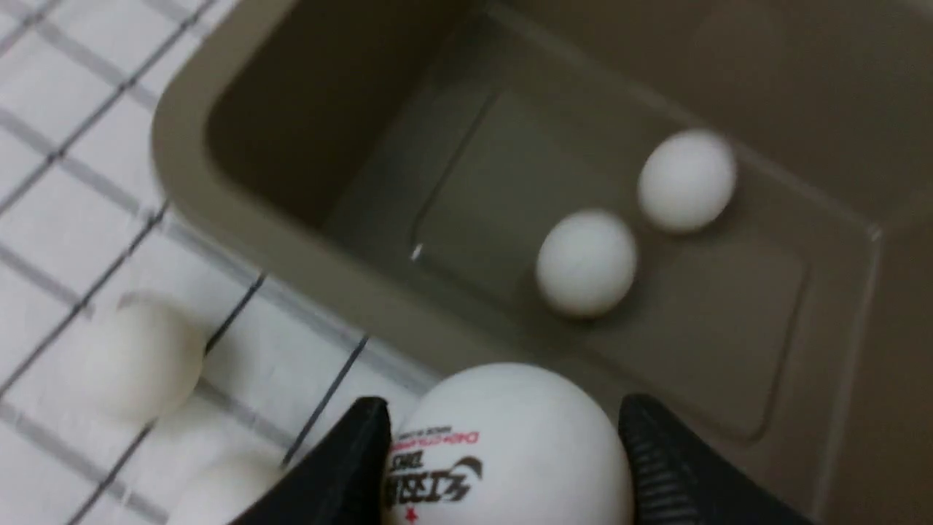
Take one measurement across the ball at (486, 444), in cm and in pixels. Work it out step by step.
True size ≈ 3.4 cm
Edges: (393, 444), (621, 444)
Size in the image = 621 - 393 = 228 px
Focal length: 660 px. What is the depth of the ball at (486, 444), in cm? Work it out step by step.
Distance from the camera = focal length * true size / size in the image = 660 * 3.4 / 228 = 9.8 cm
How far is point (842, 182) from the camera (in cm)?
33.3
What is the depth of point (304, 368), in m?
0.253
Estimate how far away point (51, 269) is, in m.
0.254
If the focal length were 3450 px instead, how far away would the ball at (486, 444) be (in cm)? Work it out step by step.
Distance from the camera = focal length * true size / size in the image = 3450 * 3.4 / 228 = 51.4 cm
